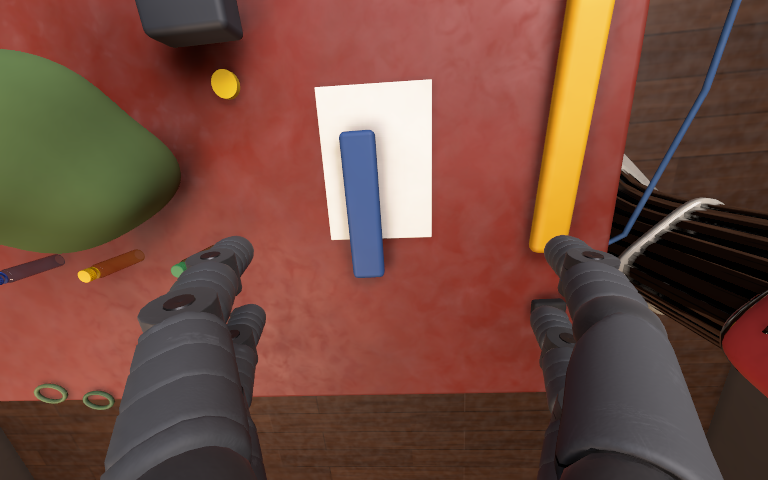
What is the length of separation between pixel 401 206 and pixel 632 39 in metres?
0.355

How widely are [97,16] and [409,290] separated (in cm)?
58.1

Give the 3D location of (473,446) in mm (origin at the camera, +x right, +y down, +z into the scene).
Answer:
(507, 1169, 1572)

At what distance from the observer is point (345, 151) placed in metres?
0.381

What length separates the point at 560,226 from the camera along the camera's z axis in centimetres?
39.6

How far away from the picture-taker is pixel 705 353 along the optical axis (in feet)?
4.314

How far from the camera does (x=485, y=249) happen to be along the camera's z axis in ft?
1.440

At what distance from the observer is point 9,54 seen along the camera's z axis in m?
0.243

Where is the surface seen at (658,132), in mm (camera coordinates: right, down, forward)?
(1033, -404, 1045)

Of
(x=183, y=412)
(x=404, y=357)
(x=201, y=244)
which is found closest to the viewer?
(x=183, y=412)

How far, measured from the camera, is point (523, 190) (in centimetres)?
40.9

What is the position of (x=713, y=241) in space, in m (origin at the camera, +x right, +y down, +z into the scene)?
(0.668, 0.003, 0.563)

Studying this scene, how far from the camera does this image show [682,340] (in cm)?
130.1

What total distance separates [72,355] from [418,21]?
856 mm

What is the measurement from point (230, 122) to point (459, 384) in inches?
22.99

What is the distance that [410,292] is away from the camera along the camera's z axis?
46.9 cm

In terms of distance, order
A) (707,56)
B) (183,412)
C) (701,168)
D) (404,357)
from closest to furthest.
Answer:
(183,412) → (404,357) → (707,56) → (701,168)

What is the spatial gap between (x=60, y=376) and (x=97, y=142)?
59.9cm

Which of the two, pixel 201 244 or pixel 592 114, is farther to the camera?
pixel 201 244

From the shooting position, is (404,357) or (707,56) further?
(707,56)

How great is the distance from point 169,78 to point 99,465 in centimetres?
268.1

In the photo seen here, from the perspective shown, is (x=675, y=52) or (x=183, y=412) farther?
(x=675, y=52)

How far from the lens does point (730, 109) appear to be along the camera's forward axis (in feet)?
3.313
